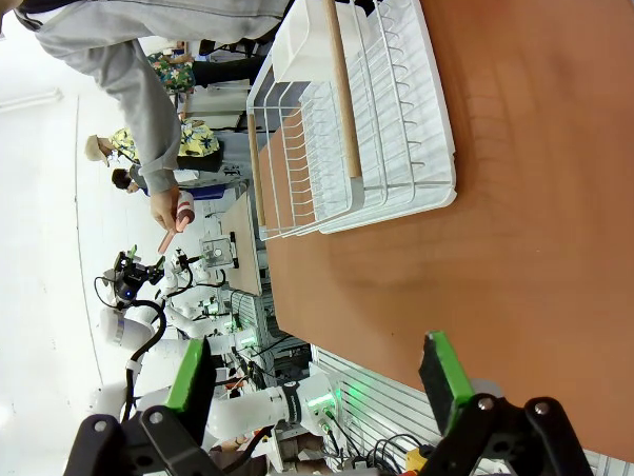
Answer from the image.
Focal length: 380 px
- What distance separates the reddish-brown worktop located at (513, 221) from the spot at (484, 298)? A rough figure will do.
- About 10 cm
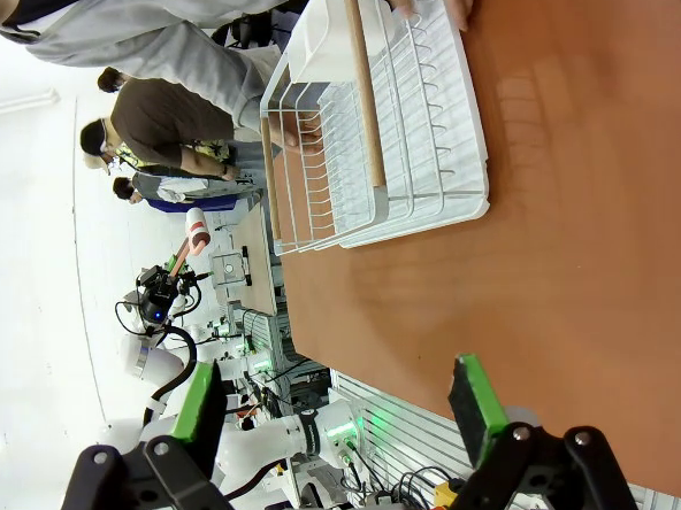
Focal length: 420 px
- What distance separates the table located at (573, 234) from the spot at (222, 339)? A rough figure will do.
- About 311 cm
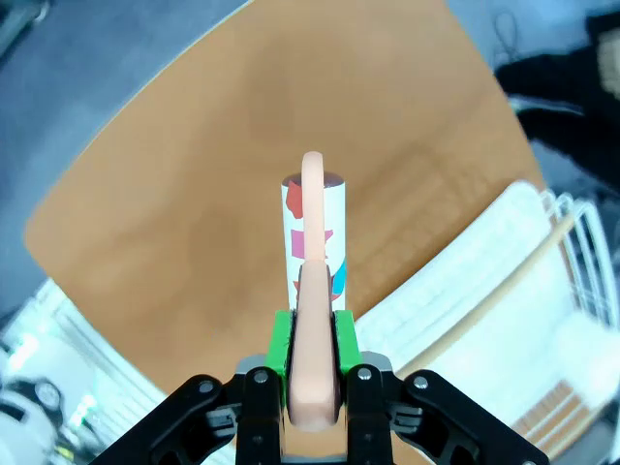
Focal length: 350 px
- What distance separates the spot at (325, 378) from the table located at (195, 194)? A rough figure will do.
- About 29 cm
